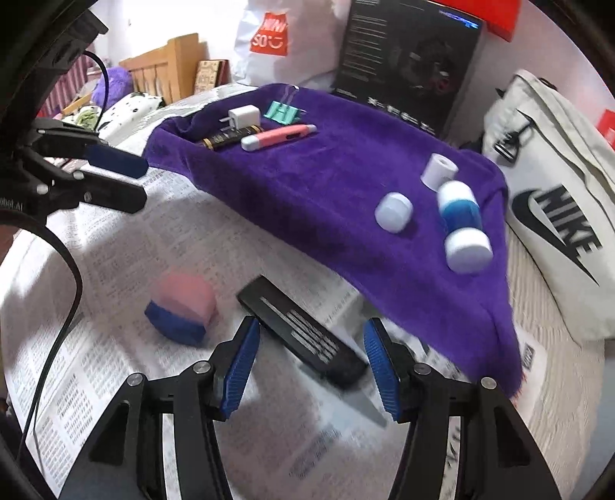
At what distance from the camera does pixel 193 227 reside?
0.525 feet

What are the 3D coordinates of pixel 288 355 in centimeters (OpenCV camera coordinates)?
(-1.2, 5.0, 11.9)

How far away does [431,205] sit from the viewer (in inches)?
7.81

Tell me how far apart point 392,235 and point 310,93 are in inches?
9.56

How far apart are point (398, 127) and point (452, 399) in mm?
280

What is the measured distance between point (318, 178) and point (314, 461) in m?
0.203

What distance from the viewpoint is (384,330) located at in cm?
10.1

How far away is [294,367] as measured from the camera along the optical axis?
115mm

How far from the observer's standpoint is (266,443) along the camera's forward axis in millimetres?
89

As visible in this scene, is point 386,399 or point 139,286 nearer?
point 386,399

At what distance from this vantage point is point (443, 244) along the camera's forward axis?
0.171 metres

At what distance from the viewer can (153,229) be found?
154 millimetres

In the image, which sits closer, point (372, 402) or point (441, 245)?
point (372, 402)

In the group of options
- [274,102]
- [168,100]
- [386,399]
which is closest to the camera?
[386,399]

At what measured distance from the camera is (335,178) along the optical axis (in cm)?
20.0

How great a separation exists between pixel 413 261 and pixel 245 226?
115 millimetres

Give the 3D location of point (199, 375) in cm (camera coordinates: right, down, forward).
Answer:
(-3.9, 3.9, 6.8)
